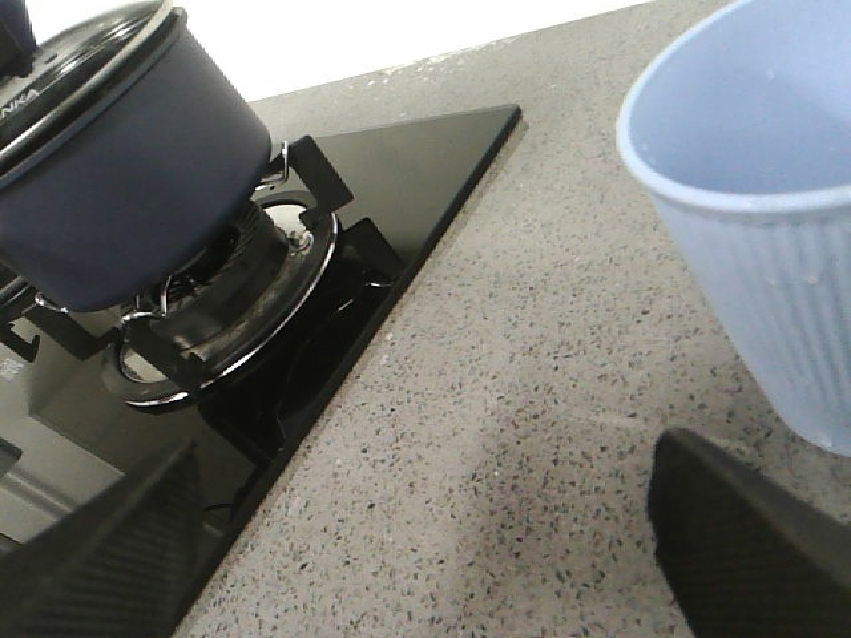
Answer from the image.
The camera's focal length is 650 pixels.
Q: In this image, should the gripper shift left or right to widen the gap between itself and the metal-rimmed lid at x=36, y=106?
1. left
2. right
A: 2
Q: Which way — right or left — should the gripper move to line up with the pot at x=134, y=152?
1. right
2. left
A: 2
